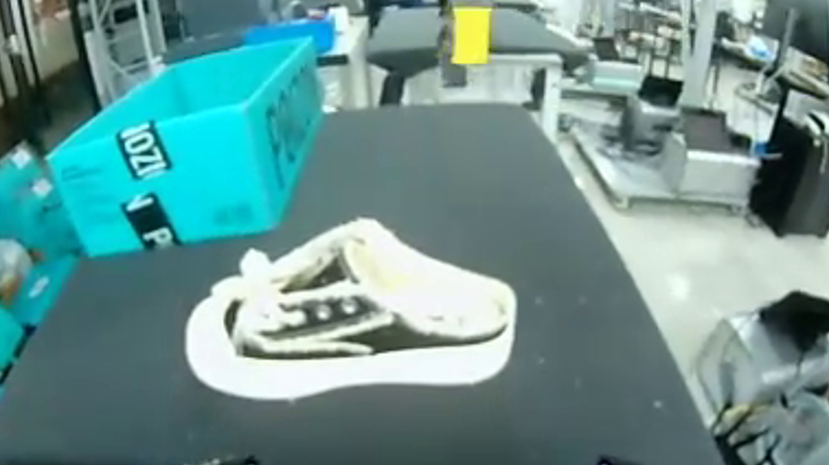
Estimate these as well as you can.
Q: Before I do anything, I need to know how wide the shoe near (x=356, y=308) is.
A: 12.0 cm.
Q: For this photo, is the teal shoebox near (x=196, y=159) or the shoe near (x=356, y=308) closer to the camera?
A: The shoe.
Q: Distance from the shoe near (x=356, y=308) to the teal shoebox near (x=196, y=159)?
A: 29.3 cm.
